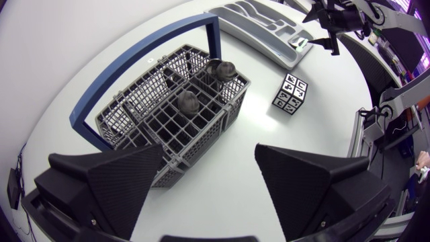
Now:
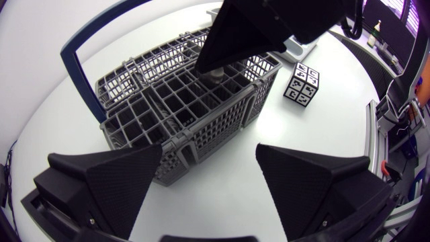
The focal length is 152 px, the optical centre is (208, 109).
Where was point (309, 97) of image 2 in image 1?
[295, 108]
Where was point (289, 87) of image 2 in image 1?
[277, 98]
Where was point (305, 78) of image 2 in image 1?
[292, 91]
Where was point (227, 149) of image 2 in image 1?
[217, 153]
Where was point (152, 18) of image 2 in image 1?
[150, 16]
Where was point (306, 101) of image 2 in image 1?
[293, 110]
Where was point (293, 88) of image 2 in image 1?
[280, 98]
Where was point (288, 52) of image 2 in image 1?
[280, 59]
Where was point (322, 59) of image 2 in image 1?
[316, 64]
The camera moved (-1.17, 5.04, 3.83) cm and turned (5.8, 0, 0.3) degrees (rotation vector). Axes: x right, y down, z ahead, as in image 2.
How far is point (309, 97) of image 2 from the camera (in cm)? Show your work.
Match in image 1: (295, 108)
Lens distortion: too large to triangulate
Depth by eye ≈ 26.1 cm
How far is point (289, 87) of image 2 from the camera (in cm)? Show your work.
Match in image 1: (277, 98)
Lens distortion: too large to triangulate
Depth by eye ≈ 27.7 cm
